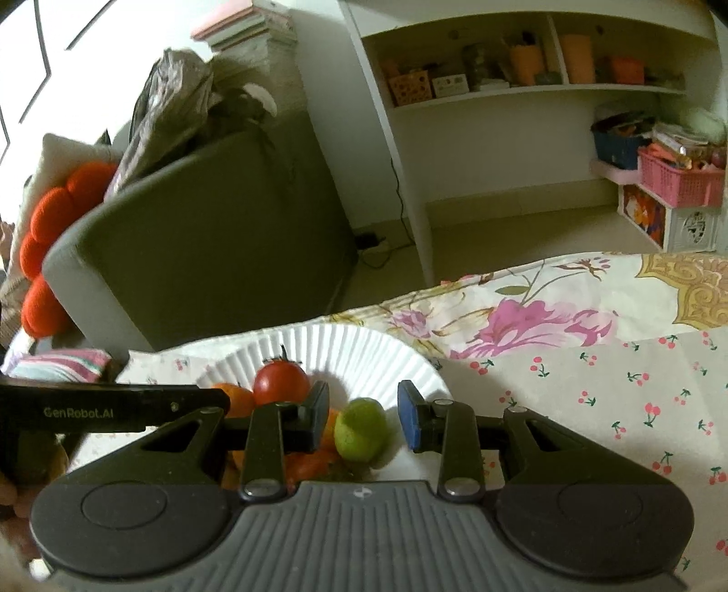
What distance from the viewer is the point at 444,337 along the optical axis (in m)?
0.263

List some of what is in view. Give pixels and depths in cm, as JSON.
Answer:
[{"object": "green fruit", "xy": [361, 431], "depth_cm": 16.0}, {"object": "tomato", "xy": [281, 380], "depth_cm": 19.7}, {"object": "plate", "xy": [360, 346], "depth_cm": 21.9}, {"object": "grey-green sofa", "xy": [205, 237], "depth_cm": 45.4}]

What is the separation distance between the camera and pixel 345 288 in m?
0.981

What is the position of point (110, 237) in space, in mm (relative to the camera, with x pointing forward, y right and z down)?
(305, -291, -84)

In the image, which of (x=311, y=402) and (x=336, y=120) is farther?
(x=336, y=120)

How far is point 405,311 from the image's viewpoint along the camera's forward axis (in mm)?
295

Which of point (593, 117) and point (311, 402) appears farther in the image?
point (593, 117)

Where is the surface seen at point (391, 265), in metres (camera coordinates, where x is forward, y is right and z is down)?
(1.026, 0.092, -0.135)

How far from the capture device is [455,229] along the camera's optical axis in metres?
1.084

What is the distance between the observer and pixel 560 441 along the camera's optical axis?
0.221 ft

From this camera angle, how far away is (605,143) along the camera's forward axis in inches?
29.51

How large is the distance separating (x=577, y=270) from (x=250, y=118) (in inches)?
24.79

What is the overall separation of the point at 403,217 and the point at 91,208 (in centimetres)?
90.8

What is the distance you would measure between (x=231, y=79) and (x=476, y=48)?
66.9 cm

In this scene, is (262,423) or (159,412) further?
(159,412)

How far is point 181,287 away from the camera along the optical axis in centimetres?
40.5

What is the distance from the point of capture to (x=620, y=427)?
14.8 centimetres

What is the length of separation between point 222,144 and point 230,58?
1.197 ft
